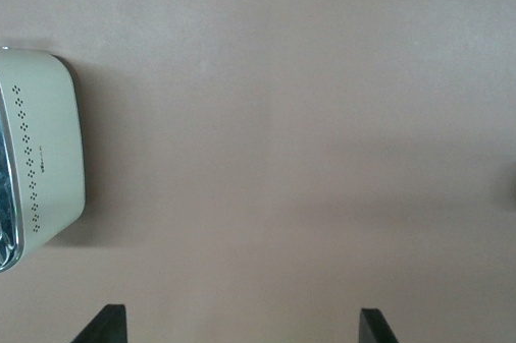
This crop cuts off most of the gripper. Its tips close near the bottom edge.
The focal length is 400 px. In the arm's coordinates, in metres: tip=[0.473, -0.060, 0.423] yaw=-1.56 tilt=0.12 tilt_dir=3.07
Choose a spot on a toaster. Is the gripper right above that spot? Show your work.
Toaster: pixel (10, 135)
Where the gripper would land: (264, 161)
Gap right in the image ≈ -0.259 m
Gap up in the image ≈ 0.061 m
Image right, in the arm's axes = (cos(yaw), sin(yaw)) = (cos(-1.56), sin(-1.56)) = (0.011, -1.000)
Image up, in the arm's axes = (-sin(yaw), cos(yaw)) = (1.000, 0.011)
Move = gap right × image right + gap up × image up = -0.259 × (0.011, -1.000) + 0.061 × (1.000, 0.011) = (0.058, 0.260) m
New position = tip + move = (0.473, -0.060) + (0.058, 0.260) = (0.531, 0.200) m
Length of the move = √(0.058² + 0.260²) = 0.266 m
Lined up (within 0.02 m)? 0.266 ≥ 0.02, so no
